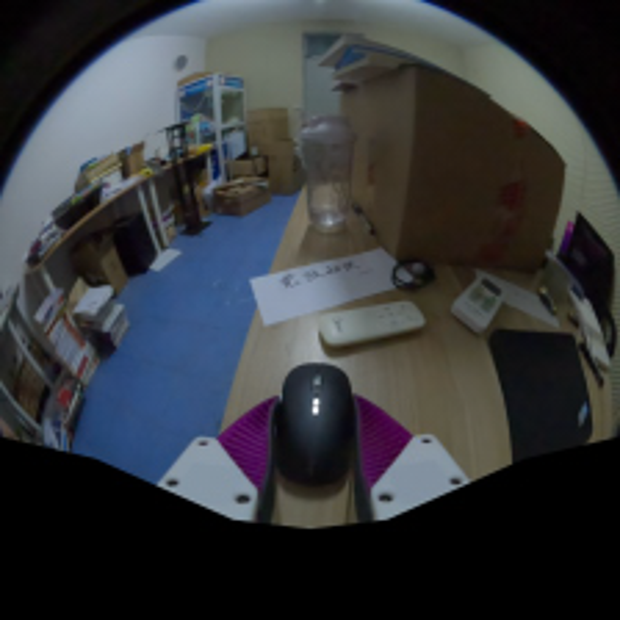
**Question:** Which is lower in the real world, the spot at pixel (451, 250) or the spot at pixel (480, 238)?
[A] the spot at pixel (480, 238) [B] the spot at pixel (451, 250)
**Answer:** [B]

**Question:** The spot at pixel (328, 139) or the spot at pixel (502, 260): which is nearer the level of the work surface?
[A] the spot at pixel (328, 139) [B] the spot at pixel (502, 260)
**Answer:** [B]

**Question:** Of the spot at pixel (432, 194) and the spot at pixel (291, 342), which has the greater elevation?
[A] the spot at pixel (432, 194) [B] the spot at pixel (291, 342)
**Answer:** [A]

